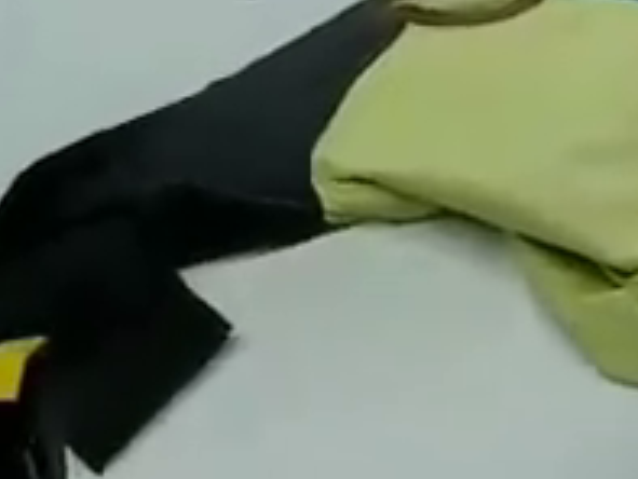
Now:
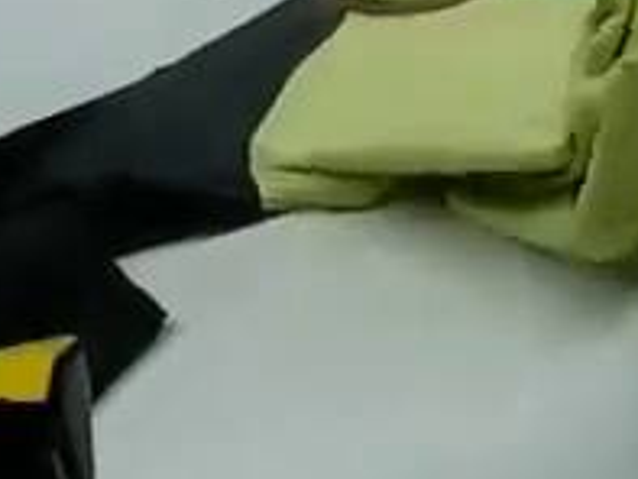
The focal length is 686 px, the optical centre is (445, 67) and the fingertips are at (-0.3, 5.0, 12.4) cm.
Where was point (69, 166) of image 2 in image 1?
[131, 179]
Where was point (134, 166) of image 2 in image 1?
[197, 179]
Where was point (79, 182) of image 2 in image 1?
[141, 195]
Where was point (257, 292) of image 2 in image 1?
[320, 304]
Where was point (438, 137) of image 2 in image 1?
[499, 150]
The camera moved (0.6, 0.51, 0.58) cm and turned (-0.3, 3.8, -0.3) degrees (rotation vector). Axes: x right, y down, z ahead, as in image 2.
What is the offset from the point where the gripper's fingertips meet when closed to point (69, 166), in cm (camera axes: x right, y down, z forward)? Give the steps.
In image 1: (131, 179)
Lens distortion: too large to triangulate
Estimated depth ≈ 30.3 cm
Right of the camera ≈ -18.8 cm
Down from the camera ≈ 5.0 cm
Offset = (right, down, depth) − fingertips = (-18.8, 5.0, 30.3) − (-0.3, 5.0, 12.4) = (-18.5, 0.0, 17.9) cm
Between the fingers? no
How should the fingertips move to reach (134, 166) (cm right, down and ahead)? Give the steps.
In image 1: (197, 179)
Lens distortion: too large to triangulate
Estimated depth ≈ 31.4 cm
Right of the camera ≈ -15.5 cm
Down from the camera ≈ 5.0 cm
Offset = (right, down, depth) − fingertips = (-15.5, 5.0, 31.4) − (-0.3, 5.0, 12.4) = (-15.2, 0.0, 19.0) cm
Between the fingers? no
